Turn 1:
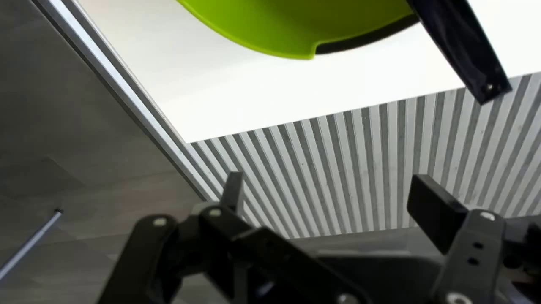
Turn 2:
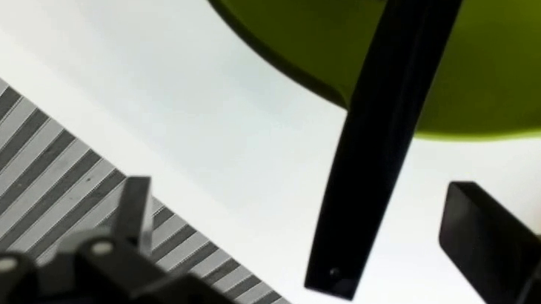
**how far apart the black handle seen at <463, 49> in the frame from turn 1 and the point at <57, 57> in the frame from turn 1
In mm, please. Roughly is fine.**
1359

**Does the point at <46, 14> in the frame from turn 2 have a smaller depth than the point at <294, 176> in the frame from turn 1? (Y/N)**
Y

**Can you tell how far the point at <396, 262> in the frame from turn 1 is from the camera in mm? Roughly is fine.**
92

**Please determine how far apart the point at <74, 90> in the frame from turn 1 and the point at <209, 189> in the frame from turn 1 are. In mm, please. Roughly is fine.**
1111

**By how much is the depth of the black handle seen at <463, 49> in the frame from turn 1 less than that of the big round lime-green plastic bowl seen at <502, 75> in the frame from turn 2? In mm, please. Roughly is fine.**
42

